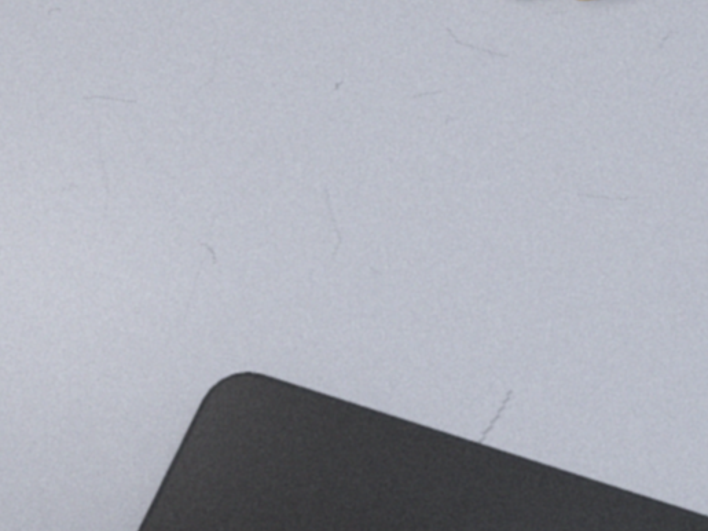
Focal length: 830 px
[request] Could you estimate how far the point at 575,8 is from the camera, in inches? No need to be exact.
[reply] 10 in
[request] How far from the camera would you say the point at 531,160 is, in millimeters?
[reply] 230 mm
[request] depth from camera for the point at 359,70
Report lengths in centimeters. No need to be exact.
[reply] 25 cm
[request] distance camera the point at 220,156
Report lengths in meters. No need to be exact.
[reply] 0.24 m
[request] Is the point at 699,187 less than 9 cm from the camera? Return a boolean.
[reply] False
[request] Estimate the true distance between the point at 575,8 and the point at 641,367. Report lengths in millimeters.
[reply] 123 mm
